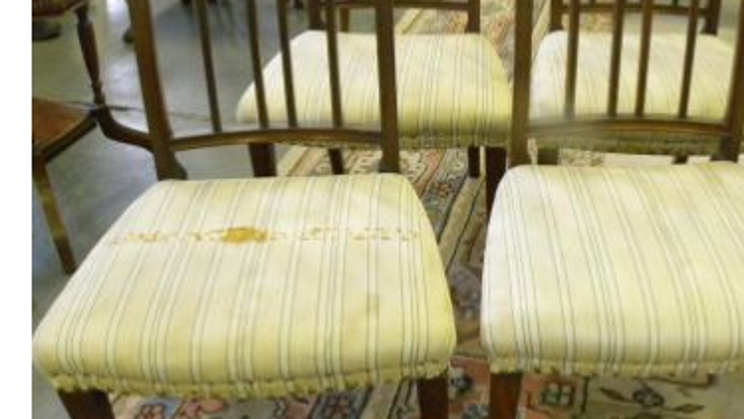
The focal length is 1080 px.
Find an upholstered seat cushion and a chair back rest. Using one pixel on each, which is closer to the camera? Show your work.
Upholstered seat cushion: pixel (256, 290), depth: about 150.0 cm
Chair back rest: pixel (254, 16), depth: about 172.8 cm
Depths: 150.0 < 172.8
Closer: upholstered seat cushion
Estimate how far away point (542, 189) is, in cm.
170.7
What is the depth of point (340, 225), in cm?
162.3
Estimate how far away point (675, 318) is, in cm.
147.6
